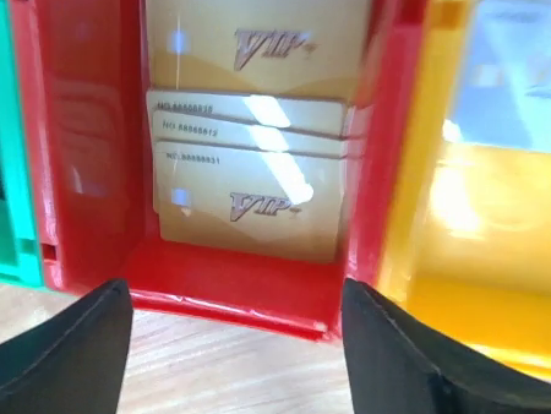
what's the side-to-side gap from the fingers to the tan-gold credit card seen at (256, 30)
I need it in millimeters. 14 right
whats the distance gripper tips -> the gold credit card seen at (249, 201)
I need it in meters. 0.100
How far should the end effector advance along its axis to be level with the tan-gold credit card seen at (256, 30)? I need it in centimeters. 11.3
